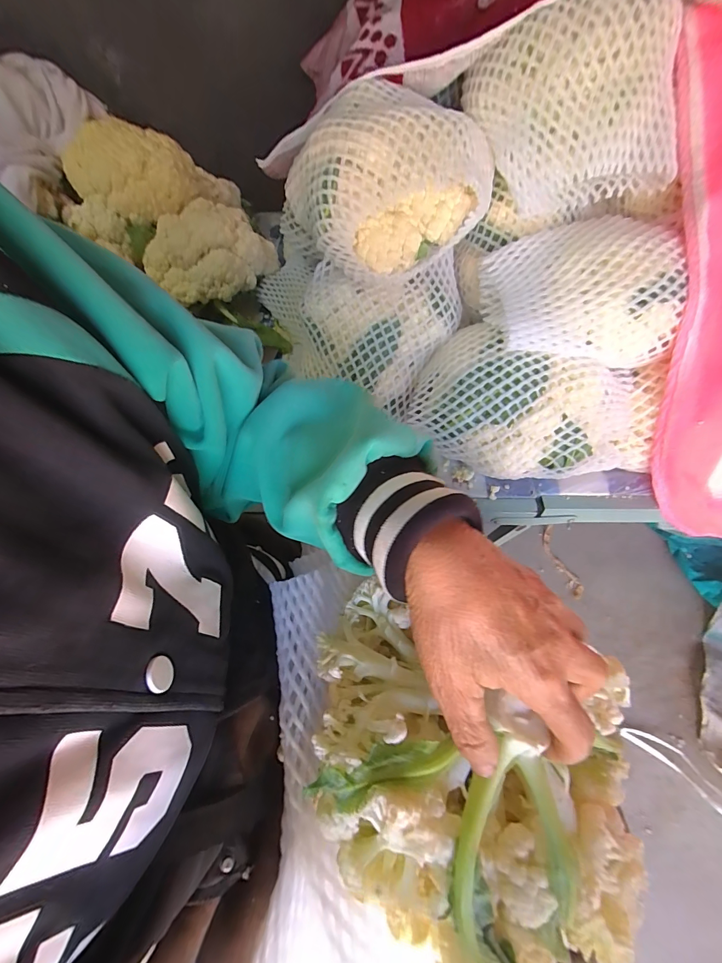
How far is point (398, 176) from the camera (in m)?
0.346
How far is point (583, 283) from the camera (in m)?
0.354
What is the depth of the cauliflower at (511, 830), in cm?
22.4
